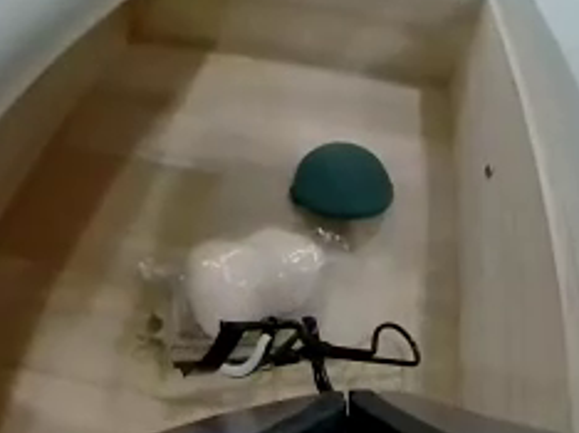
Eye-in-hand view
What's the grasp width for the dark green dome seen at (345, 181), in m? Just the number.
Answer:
0.057
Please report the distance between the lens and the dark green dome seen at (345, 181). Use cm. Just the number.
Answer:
20.7
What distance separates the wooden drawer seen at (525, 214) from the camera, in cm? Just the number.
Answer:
14.2
